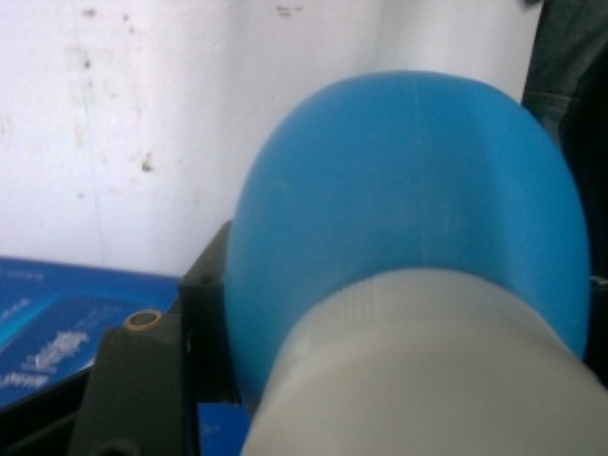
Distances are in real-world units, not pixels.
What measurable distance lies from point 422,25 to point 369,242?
0.230 metres

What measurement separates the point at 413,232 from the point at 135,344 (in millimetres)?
55

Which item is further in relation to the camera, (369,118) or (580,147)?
(580,147)

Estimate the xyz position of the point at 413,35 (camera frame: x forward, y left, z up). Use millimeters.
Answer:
(257, -70, 123)

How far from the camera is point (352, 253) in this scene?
7.7cm

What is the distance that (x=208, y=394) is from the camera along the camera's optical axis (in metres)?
0.096

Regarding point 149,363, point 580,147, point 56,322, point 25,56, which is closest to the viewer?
point 149,363

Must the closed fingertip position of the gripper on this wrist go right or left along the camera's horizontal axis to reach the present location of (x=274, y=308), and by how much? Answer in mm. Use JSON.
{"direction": "left", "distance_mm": 25}

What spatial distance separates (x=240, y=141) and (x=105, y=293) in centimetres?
14.3

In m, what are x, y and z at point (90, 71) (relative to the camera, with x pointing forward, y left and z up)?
(0.288, 0.142, 0.105)

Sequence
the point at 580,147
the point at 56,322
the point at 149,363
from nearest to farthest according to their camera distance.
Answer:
the point at 149,363 → the point at 56,322 → the point at 580,147

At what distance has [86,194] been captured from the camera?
318 mm

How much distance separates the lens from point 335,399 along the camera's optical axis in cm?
5.3

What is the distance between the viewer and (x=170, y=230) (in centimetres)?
32.0

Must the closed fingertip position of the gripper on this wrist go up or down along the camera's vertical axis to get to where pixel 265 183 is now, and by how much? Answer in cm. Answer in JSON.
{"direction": "up", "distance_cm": 1.7}

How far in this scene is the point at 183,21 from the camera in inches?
10.65

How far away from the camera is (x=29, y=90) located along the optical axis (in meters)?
0.296

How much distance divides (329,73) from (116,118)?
0.151 m

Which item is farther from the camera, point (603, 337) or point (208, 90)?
point (208, 90)

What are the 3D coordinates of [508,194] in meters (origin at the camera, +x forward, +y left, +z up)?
(0.076, -0.039, 0.006)

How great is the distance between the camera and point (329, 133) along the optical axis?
3.36 inches

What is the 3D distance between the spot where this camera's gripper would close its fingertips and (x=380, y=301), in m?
0.049

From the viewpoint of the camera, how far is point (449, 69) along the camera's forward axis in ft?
0.858

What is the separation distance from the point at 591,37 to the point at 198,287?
1.275 feet

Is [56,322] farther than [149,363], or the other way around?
[56,322]

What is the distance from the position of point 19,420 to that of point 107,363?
19 millimetres

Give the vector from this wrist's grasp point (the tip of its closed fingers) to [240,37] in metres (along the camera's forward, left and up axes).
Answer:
(0.157, 0.060, 0.131)
